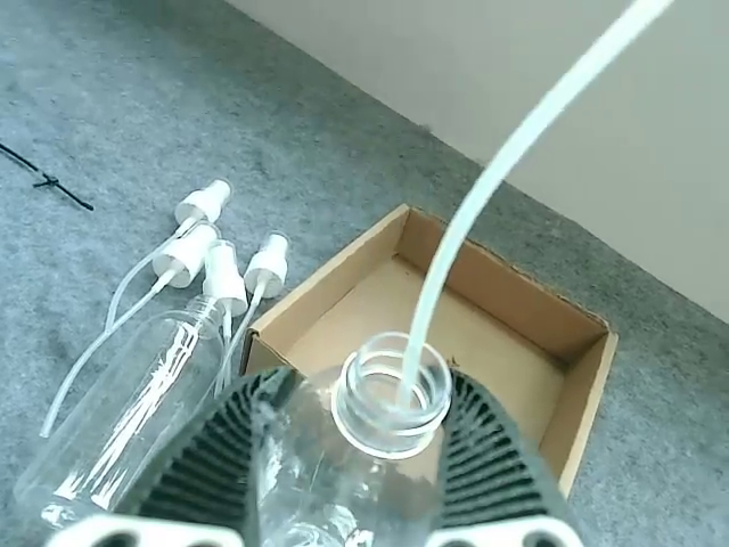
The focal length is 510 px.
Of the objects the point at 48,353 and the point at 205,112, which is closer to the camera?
the point at 48,353

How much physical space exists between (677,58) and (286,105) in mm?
312

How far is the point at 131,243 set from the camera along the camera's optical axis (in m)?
0.301

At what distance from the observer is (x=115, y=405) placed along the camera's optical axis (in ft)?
0.740

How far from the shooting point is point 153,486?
8.0cm

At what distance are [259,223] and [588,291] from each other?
0.831 ft

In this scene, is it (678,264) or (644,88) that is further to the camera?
(678,264)

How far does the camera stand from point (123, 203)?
32.2 cm

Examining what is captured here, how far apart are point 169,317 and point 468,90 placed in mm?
345

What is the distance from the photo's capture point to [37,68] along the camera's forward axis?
1.295 feet

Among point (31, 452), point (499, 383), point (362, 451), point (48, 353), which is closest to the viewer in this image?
point (362, 451)

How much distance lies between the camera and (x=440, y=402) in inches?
4.04

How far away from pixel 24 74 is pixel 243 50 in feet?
0.650

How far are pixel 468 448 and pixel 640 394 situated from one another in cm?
28.9

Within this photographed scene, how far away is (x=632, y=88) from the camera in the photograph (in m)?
0.394

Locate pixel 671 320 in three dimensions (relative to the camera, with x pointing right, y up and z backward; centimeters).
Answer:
(23.0, -3.6, -40.4)

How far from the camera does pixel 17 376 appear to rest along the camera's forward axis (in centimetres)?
22.8

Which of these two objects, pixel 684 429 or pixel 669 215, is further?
pixel 669 215

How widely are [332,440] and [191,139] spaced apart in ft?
1.115

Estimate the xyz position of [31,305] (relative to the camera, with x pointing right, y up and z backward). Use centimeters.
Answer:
(-17.1, -1.6, -25.4)

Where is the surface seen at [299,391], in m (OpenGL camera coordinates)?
(-0.017, -0.025, -0.110)

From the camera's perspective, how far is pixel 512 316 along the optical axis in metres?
0.335

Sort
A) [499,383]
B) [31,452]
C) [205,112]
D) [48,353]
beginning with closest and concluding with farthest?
[31,452], [48,353], [499,383], [205,112]
